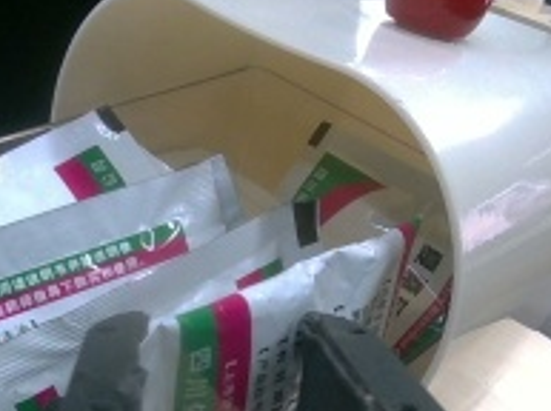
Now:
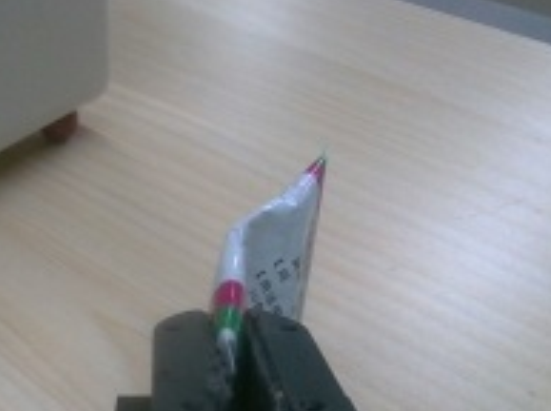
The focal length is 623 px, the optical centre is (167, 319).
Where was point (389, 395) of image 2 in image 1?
out of view
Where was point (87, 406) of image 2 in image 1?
out of view
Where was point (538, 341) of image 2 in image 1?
out of view
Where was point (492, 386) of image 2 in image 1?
out of view
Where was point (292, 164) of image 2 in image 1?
out of view
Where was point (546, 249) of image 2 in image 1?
out of view
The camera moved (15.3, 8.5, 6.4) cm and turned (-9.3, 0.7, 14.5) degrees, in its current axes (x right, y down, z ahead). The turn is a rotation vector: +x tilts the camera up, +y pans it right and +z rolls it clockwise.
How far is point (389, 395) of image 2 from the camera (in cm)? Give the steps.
Same point in image 1: out of view, so can't triangulate
Depth ~ 17.7 cm
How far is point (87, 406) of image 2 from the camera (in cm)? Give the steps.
Same point in image 1: out of view, so can't triangulate
Depth ~ 16.9 cm
